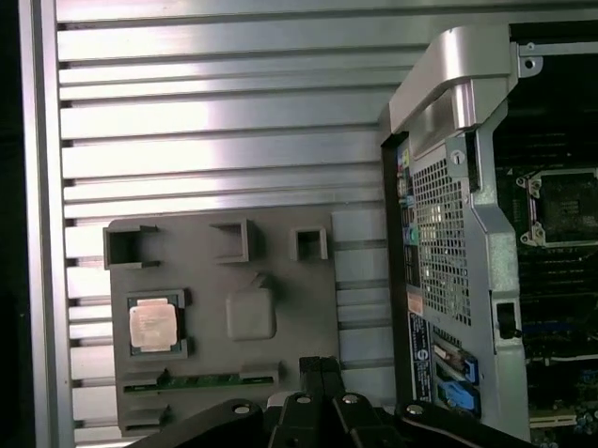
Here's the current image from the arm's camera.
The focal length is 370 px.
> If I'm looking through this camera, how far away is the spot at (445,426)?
9.9 cm, roughly.
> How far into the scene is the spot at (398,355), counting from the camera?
Its depth is about 35.8 cm.
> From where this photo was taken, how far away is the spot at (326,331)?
Close to 36.6 cm.
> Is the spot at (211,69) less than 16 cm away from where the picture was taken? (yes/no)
No.
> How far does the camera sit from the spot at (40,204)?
Close to 36.8 cm.
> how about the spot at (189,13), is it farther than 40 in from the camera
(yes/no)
No.
